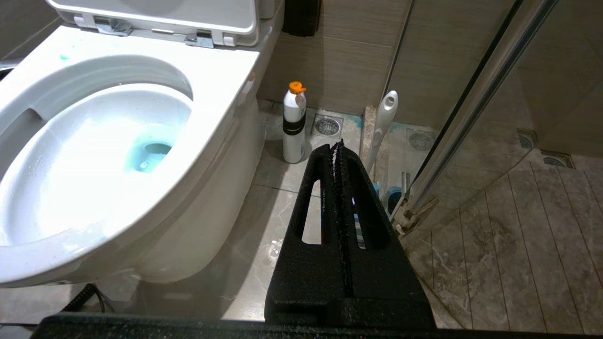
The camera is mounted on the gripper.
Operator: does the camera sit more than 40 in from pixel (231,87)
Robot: No
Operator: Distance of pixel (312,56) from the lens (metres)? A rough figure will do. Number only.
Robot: 0.94
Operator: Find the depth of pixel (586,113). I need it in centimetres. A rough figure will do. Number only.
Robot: 89
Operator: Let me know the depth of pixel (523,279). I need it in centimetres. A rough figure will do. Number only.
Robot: 74
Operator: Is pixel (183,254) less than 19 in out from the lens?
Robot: No
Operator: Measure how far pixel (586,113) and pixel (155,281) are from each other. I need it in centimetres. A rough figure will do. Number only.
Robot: 127
